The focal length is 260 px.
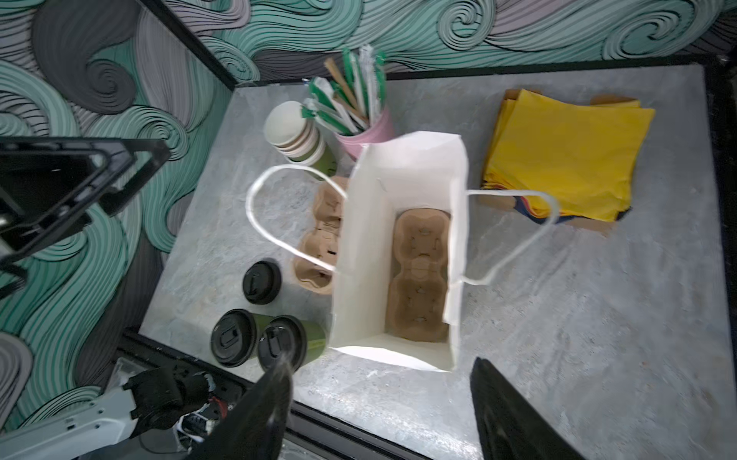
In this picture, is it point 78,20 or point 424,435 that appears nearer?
point 424,435

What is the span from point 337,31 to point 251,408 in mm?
734

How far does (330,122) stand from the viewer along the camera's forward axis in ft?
1.40

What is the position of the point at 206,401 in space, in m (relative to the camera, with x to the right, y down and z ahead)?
(-0.349, 0.331, 0.522)

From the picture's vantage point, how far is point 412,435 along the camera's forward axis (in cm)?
42.7

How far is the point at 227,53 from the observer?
29.62 inches

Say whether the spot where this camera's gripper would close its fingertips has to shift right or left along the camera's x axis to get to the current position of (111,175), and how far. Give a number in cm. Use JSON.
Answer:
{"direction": "left", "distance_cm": 17.1}

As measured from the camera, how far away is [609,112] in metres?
0.43

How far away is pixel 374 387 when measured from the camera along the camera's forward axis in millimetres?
464

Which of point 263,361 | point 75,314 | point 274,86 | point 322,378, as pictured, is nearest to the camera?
point 263,361

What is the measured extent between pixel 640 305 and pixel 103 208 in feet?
2.20

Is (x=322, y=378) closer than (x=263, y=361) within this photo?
No

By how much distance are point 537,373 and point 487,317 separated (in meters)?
0.10

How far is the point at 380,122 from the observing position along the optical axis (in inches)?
17.35

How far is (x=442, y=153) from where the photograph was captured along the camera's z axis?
297 mm

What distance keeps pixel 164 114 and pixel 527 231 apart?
3.022 ft

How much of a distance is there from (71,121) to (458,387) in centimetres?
90.6

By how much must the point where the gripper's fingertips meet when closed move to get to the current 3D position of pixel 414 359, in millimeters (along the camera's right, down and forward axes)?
(33, 61, 138)

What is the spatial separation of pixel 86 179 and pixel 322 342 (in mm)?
404

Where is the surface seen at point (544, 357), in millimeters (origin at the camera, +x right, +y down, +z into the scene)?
(259, 193, 407)

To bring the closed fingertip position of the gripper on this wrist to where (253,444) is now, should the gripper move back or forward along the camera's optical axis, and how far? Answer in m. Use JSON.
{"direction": "back", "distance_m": 0.026}

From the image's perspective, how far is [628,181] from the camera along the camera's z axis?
0.40 meters

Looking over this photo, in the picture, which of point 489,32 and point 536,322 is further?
point 489,32

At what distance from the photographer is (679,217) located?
0.41 metres

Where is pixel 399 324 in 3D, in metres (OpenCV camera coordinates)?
(0.035, 0.158, 0.445)

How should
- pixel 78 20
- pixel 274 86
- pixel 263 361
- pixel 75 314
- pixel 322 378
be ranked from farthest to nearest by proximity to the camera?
1. pixel 274 86
2. pixel 75 314
3. pixel 78 20
4. pixel 322 378
5. pixel 263 361

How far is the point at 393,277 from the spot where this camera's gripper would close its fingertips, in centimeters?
38.3
